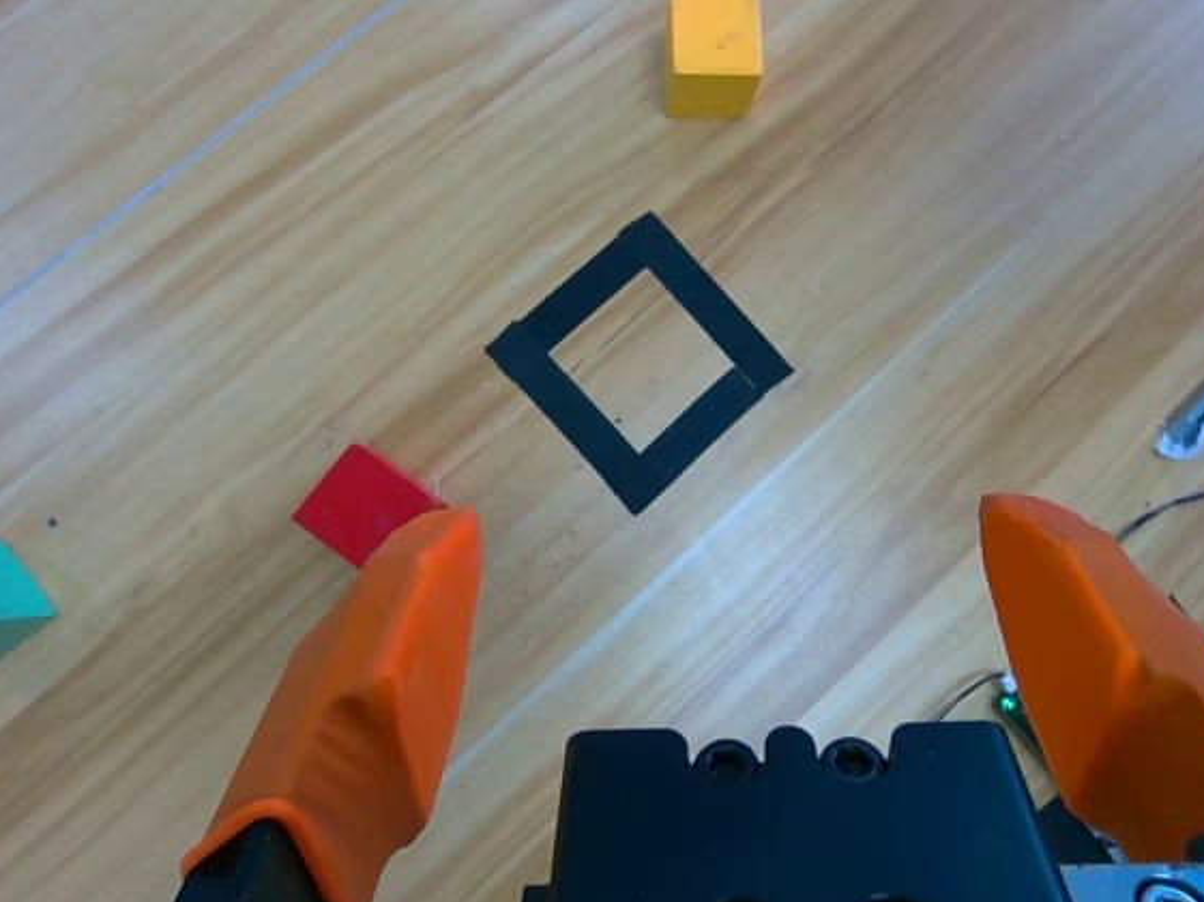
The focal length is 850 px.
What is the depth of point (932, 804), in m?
0.072
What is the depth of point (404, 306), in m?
0.384
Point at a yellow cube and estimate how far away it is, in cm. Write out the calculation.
Location: (713, 22)
Endpoints: (668, 53), (760, 53)
Size in pixels = 760 - 668 = 92 px
Physical size ≈ 4.1 cm
Depth = focal length × physical size / size in pixels = 850 × 4.1 / 92 = 37.9 cm
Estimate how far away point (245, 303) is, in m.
0.378
